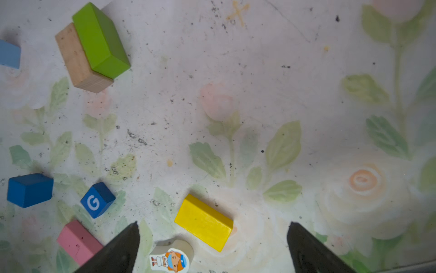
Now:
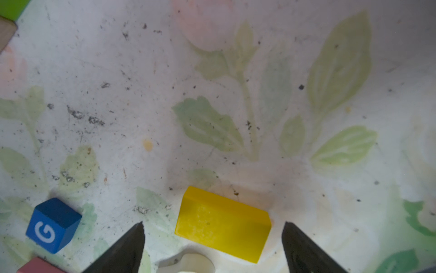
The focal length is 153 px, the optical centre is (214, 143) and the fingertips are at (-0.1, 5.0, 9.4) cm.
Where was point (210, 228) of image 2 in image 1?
[196, 222]
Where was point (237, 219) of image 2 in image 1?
[213, 221]
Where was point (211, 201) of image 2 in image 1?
[200, 206]
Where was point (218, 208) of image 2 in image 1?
[203, 210]
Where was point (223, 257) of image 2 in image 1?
[200, 247]
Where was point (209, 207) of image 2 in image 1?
[198, 209]
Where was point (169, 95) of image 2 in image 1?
[188, 138]
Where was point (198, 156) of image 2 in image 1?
[198, 176]
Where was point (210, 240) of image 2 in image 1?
[195, 230]
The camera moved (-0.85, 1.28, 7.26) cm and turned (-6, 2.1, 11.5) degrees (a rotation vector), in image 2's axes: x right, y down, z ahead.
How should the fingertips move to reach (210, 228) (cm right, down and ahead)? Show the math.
Match in image 1: (196, 222)
Lens distortion: small
Without the rotation = (196, 222) rotated by (6, -2.1, -11.5) degrees = (205, 205)
Shift in y = 205 - 228 = -23 px
Pixels from centre = 205 - 143 = 62 px
Depth = (focal length * move down - pixels from centre * move ahead) / shift = (153 * 1.28 - 62 * 7.26) / (-23) = (195.84 - 450.12) / (-23) = -254.28 / (-23) = 11.1 cm
Right of the camera ≈ -0.3 cm
Down from the camera ≈ 5.7 cm
From the fingertips = (right, down, depth) - fingertips = (-0.3, 5.7, 11.1) - (-0.1, 5.0, 9.4) = (-0.2, 0.7, 1.7) cm
Between the fingers? maybe
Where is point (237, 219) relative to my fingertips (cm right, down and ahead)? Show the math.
Match in image 1: (213, 221)
Lens distortion: small, but non-square pixels can throw off triangulation
Depth by eye ≈ 9.9 cm
Right of the camera ≈ 1.5 cm
Down from the camera ≈ 4.6 cm
From the fingertips = (right, down, depth) - fingertips = (1.5, 4.6, 9.9) - (-0.1, 5.0, 9.4) = (1.6, -0.4, 0.5) cm
Between the fingers? maybe
